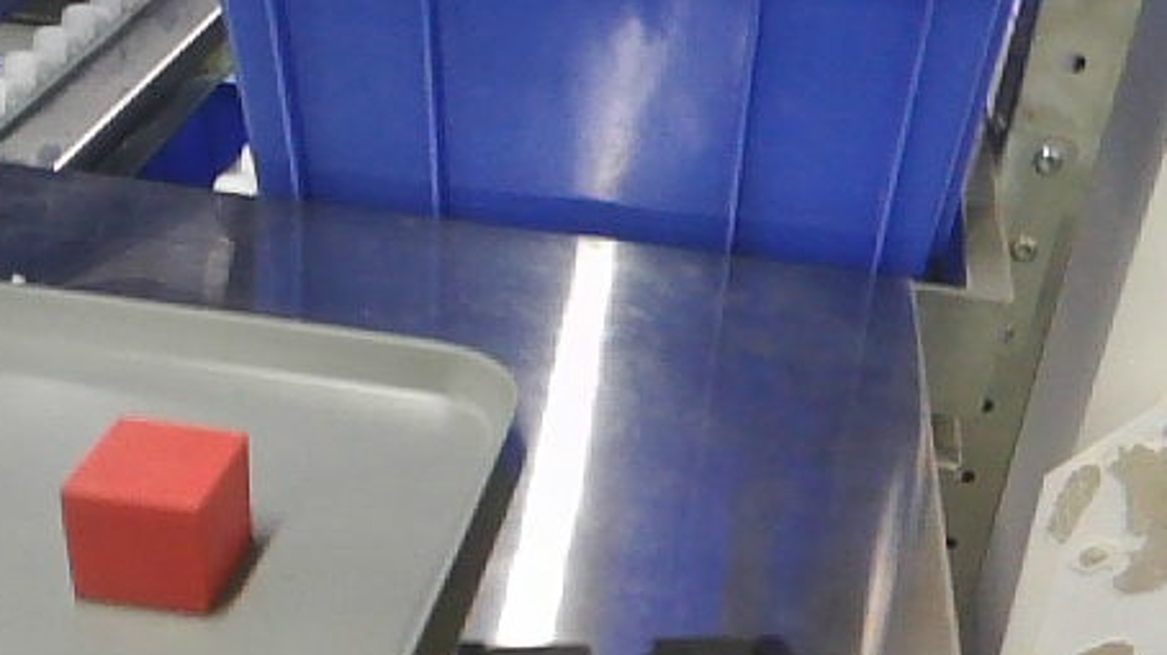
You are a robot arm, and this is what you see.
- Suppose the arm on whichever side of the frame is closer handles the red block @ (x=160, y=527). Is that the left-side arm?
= yes
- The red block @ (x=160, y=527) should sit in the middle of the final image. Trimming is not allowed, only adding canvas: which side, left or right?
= left
